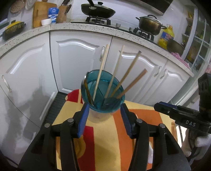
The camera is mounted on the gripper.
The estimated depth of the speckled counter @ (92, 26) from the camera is 0.36 meters.
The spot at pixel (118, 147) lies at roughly 0.21 meters from the camera.
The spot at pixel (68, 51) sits 0.50 meters from the camera.
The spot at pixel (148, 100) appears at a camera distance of 0.80 meters.
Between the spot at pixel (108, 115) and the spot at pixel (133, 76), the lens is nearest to the spot at pixel (108, 115).
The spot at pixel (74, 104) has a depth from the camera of 0.30 meters.
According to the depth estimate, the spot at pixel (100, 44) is 0.46 meters from the camera.
